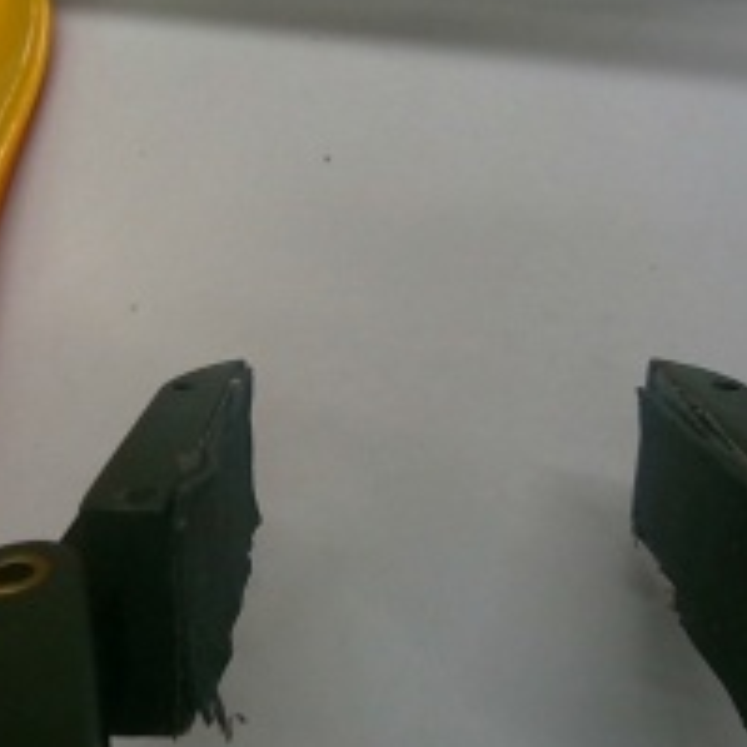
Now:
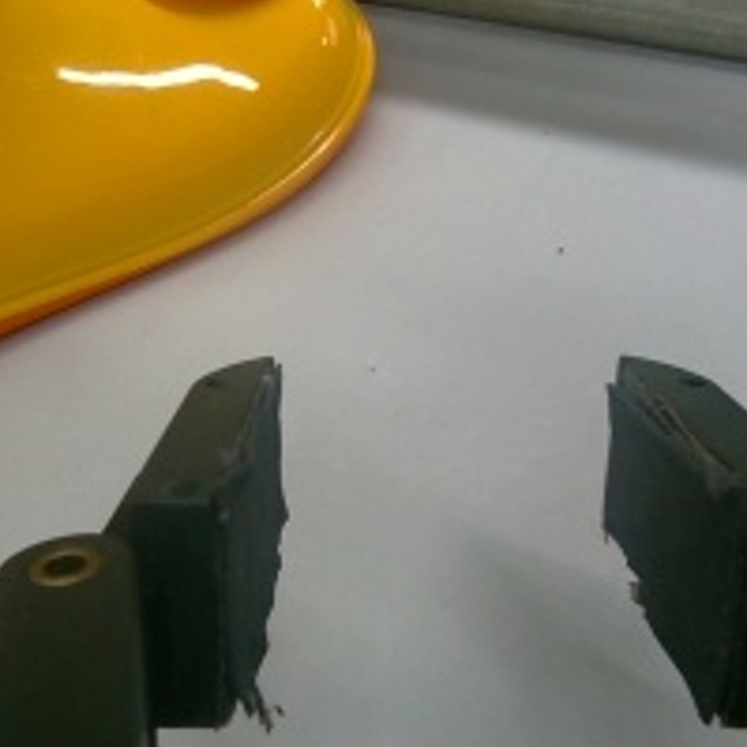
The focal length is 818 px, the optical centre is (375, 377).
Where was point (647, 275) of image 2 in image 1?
[412, 176]
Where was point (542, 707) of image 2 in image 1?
[300, 640]
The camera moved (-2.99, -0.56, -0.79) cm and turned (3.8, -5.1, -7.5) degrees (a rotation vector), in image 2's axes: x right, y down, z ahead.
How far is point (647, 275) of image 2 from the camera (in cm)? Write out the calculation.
Match in image 1: (412, 176)
Lens distortion: small
With the camera's turn undone = (412, 176) rotated by (-3.8, 5.1, 7.5) degrees = (507, 242)
Shift in x = 507 − 647 = -140 px
Pixels from centre = 507 − 375 = 132 px
Depth = (focal length × move right − pixels from centre × move ahead) / shift = (818 × (-2.99) − 132 × (-0.79)) / (-140) = (-2445.82 − (-104.28)) / (-140) = -2341.54 / (-140) = 16.7 cm
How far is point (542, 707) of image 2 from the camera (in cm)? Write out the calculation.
Match in image 1: (300, 640)
Lens distortion: small
With the camera's turn undone = (300, 640) rotated by (-3.8, 5.1, 7.5) degrees = (334, 692)
Shift in x = 334 − 542 = -208 px
Pixels from centre = 334 − 375 = -41 px
Depth = (focal length × move right − pixels from centre × move ahead) / shift = (818 × (-2.99) − (-41) × (-0.79)) / (-208) = (-2445.82 − 32.39) / (-208) = -2478.21 / (-208) = 11.9 cm
